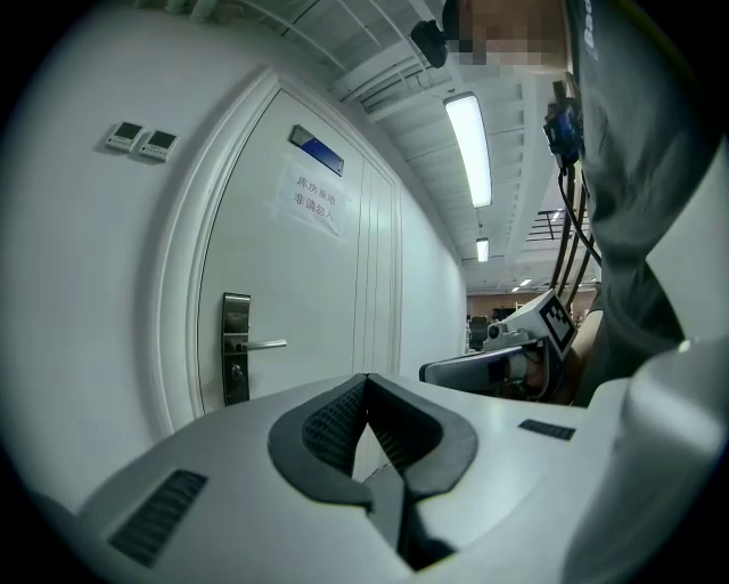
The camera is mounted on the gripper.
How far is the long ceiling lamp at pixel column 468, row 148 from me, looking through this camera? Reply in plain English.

Looks like 35.1 in.

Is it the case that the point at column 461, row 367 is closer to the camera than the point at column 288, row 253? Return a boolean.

True

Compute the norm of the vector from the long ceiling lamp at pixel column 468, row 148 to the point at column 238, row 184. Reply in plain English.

54.8 in or so.

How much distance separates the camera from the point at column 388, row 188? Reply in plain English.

Around 42.6 in.

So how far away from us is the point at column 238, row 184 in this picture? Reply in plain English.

It's 15.0 in away.

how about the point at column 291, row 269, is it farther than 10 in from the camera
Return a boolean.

True

